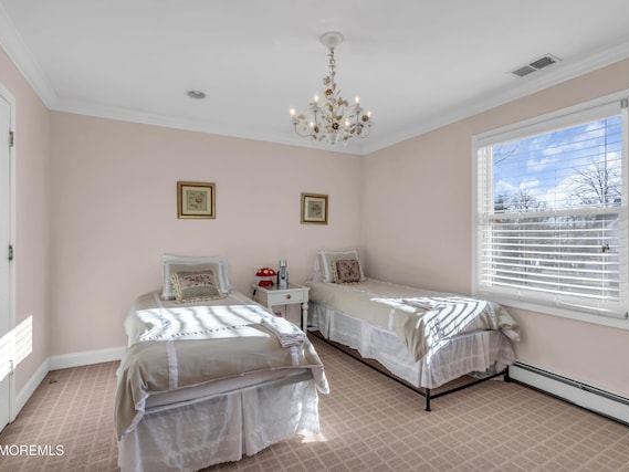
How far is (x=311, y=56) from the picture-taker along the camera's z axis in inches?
98.4

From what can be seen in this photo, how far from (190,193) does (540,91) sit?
11.6 ft

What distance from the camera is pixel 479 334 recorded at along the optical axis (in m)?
2.96

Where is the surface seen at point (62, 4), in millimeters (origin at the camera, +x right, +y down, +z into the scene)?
(-1466, -1343, 1926)

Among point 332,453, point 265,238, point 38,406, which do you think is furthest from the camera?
point 265,238

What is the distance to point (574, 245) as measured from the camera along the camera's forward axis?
272 cm

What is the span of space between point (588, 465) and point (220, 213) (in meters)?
3.73

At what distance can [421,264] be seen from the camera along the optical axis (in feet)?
13.3

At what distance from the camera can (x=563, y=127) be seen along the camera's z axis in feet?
9.08

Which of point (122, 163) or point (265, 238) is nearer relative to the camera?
point (122, 163)

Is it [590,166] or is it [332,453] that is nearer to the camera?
[332,453]

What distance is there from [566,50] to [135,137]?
12.8 feet

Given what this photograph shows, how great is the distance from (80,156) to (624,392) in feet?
16.4

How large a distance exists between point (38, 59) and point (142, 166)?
126 cm

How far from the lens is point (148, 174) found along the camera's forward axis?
363cm

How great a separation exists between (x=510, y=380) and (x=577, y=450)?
1.00m

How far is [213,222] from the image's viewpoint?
3.95 meters

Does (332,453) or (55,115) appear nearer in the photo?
(332,453)

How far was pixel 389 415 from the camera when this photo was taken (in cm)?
252

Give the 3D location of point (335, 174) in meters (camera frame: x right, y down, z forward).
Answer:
(0.30, -0.89, 4.83)

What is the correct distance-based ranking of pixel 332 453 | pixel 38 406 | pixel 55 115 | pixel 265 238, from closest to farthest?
pixel 332 453 → pixel 38 406 → pixel 55 115 → pixel 265 238

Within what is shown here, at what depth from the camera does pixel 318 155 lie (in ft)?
15.4

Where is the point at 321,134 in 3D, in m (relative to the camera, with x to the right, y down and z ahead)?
(0.05, -0.77, 2.55)
